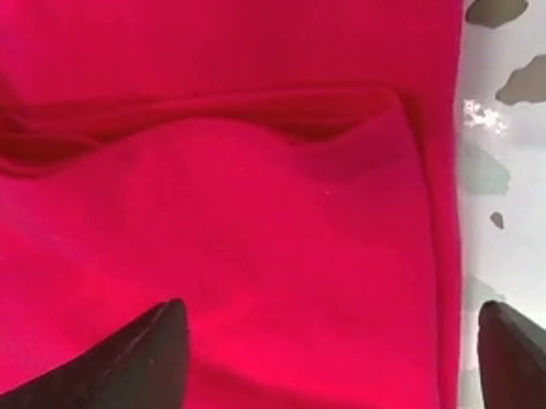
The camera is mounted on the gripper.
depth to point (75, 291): 9.7 inches
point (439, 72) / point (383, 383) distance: 3.9 inches
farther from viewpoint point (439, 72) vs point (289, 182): point (289, 182)
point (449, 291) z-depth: 7.8 inches
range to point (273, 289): 8.6 inches
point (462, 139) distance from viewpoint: 7.2 inches
